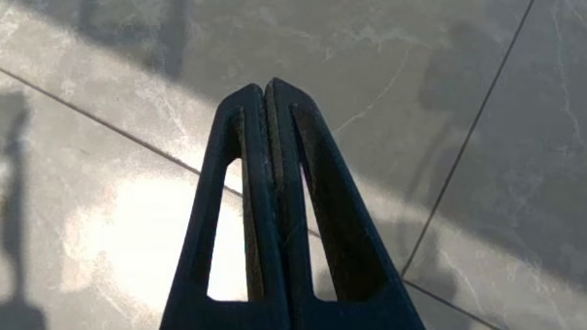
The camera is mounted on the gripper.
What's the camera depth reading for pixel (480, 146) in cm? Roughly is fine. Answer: 66 cm
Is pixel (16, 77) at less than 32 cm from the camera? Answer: no
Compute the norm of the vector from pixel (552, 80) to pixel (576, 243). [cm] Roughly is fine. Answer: 16 cm
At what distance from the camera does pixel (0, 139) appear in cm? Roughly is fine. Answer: 64 cm
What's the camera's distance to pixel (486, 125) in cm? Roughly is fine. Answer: 66 cm
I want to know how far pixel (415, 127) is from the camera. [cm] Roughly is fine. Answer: 66 cm
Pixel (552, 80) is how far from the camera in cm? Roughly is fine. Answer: 67 cm
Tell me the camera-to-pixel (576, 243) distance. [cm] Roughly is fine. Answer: 65 cm
